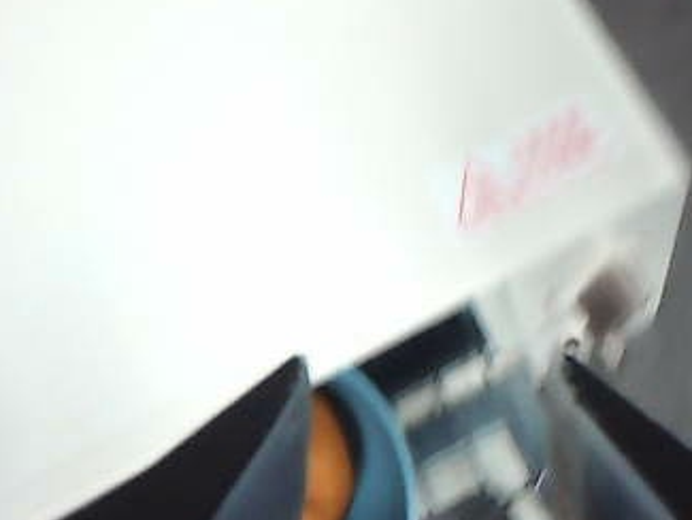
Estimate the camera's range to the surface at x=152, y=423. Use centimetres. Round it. about 29 centimetres
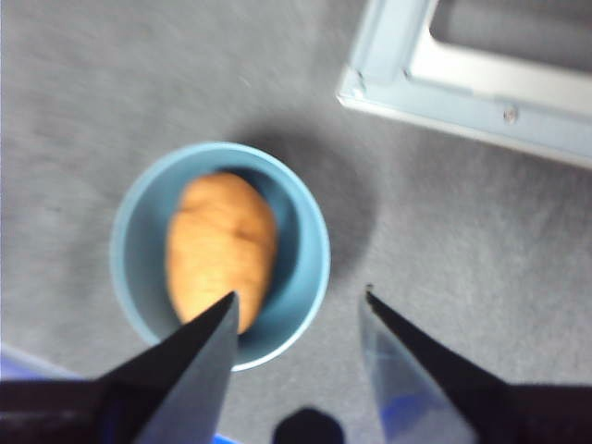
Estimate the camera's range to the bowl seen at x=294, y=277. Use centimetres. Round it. about 26 centimetres
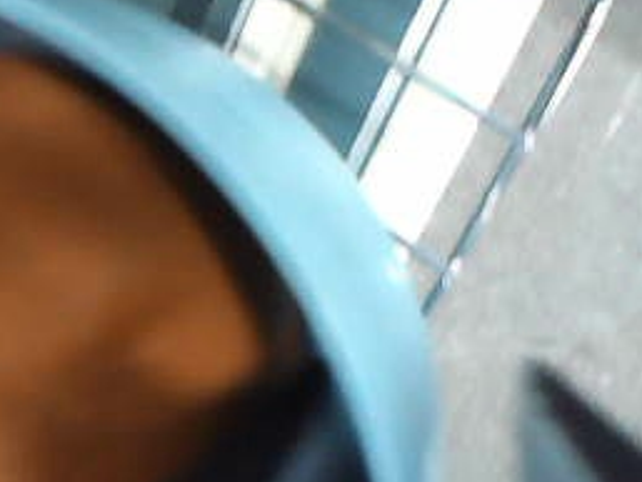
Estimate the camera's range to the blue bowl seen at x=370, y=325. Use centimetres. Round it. about 12 centimetres
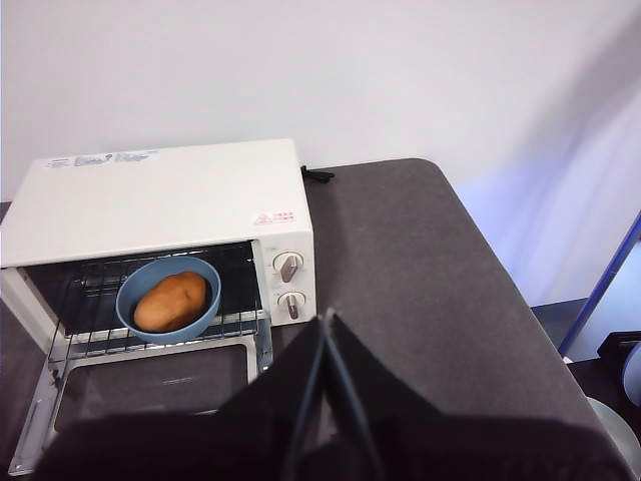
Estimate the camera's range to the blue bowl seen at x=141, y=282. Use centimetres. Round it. about 55 centimetres
